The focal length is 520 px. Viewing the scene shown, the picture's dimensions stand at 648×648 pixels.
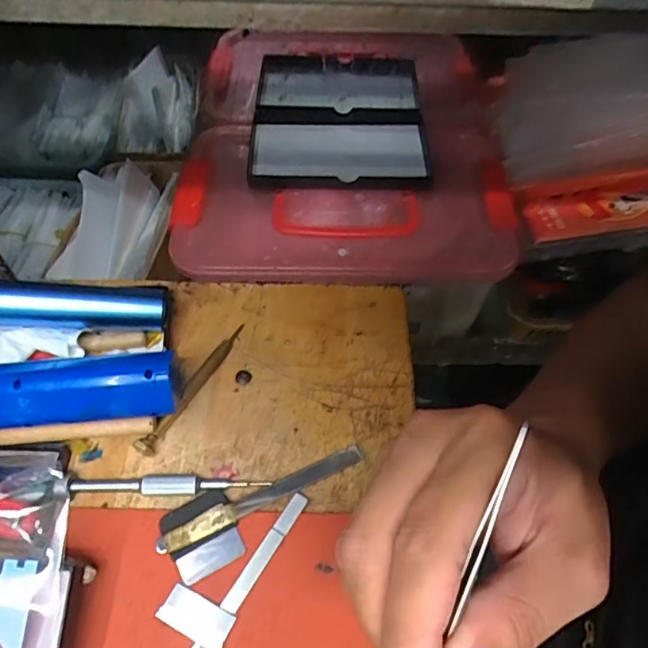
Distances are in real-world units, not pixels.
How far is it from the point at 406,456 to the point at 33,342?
0.868ft

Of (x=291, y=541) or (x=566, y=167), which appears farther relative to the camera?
(x=566, y=167)

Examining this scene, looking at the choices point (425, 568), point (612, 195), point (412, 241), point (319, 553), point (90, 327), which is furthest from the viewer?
point (612, 195)

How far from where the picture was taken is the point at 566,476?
0.178 m

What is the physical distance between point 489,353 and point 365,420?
28.1 centimetres

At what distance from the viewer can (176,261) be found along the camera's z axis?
1.474 feet

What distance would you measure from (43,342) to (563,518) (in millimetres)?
308

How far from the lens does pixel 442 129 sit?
0.534 m

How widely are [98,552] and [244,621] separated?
0.089 metres

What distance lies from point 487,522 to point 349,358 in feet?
0.715

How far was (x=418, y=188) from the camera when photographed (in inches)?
18.91

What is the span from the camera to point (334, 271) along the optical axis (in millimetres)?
441

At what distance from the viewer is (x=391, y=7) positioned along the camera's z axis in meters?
0.232

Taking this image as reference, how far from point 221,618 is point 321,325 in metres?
0.192

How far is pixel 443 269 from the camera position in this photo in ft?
1.485

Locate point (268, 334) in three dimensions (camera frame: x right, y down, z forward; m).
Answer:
(-0.039, 0.008, 0.371)

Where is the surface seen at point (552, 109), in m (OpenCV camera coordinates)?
(0.200, -0.188, 0.457)

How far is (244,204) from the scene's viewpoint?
1.562 feet

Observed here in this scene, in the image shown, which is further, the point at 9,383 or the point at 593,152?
the point at 593,152

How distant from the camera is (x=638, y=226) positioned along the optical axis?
47.6cm

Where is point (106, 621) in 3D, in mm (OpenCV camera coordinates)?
(-111, 152, 268)

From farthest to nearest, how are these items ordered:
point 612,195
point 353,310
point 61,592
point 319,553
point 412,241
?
1. point 612,195
2. point 412,241
3. point 353,310
4. point 319,553
5. point 61,592

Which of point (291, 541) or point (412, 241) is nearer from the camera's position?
point (291, 541)
